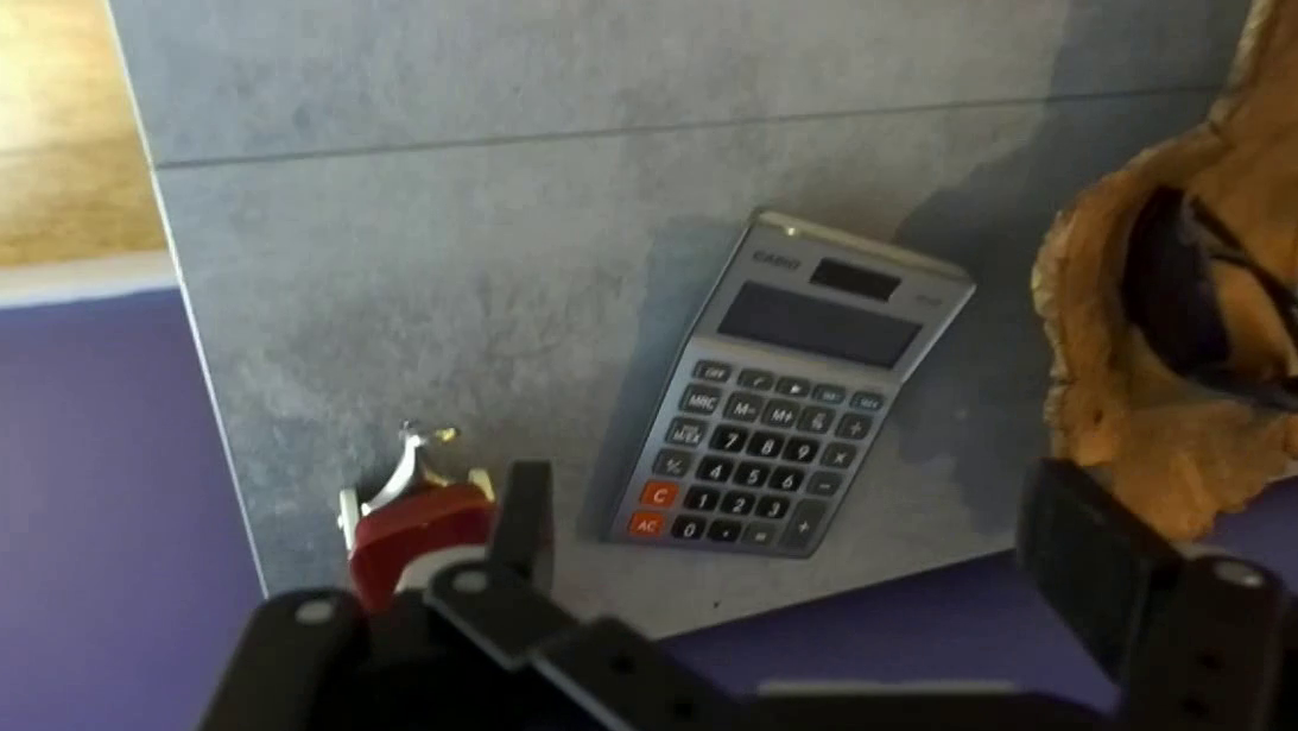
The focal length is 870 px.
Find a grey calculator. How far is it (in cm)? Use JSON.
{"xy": [831, 308], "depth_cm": 30.6}
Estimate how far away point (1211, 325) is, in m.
0.322
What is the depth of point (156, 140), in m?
0.239
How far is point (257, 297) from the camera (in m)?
0.264
